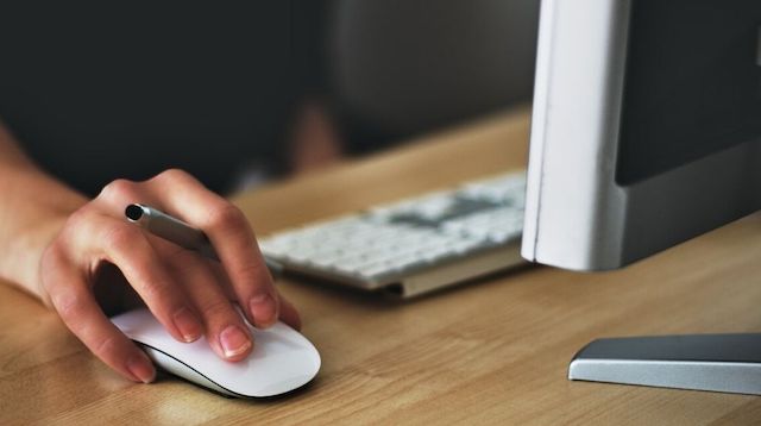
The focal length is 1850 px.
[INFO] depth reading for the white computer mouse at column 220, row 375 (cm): 94
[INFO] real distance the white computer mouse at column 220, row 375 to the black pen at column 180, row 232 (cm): 9
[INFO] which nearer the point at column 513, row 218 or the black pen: black pen
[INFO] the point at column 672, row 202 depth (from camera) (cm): 90
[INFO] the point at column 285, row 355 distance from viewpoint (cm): 96
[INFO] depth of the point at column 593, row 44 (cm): 86
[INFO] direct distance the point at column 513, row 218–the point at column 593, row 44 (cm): 35
